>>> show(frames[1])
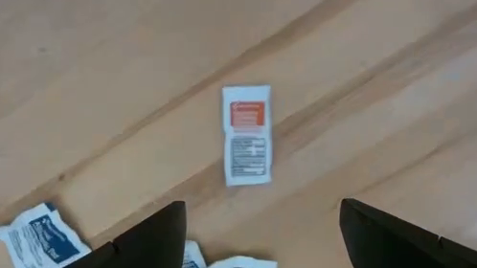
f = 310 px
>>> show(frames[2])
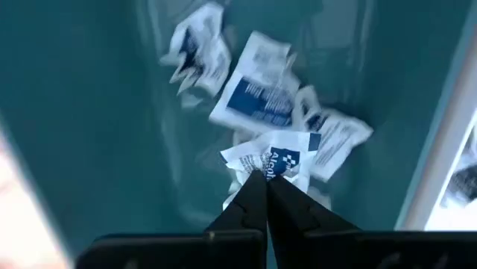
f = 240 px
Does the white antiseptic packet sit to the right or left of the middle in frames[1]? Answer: Left.
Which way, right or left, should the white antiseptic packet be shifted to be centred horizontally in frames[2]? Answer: Left.
